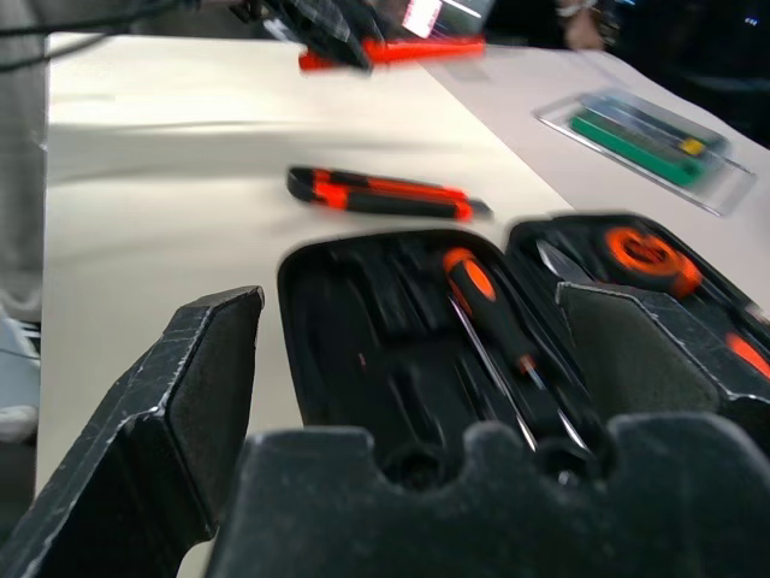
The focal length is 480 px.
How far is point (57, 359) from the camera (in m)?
0.230
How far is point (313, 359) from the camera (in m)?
0.238
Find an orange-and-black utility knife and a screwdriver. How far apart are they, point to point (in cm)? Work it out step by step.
Orange-and-black utility knife: pixel (335, 189), depth: about 34.1 cm
Screwdriver: pixel (477, 292), depth: about 27.5 cm
Difference across the image: about 11.4 cm
Depth difference = 34.1 - 27.5 = 6.6 cm
Straight-line distance = sqrt(difference across the image^2 + depth difference^2) = sqrt(11.4^2 + 6.6^2) = 13.2 cm
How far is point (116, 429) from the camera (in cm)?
5.5
